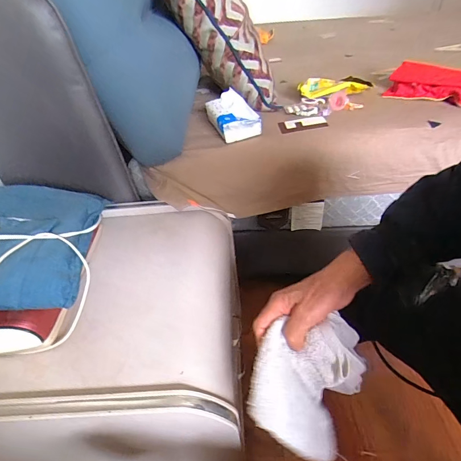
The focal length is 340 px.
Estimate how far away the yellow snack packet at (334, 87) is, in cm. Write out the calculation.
Opposite edges: (297, 89), (372, 87)
True size ≈ 19.7 cm
Size in the image = √((372 − 297)² + (89 − 87)²) = 75 px
Distance from the camera = focal length × true size / size in the image = 340 × 19.7 / 75 = 89.3 cm
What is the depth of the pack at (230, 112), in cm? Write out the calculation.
Opposite edges: (222, 92), (250, 138)
True size ≈ 12.8 cm
Size in the image = √((250 − 222)² + (138 − 92)²) = 54 px
Distance from the camera = focal length × true size / size in the image = 340 × 12.8 / 54 = 80.6 cm
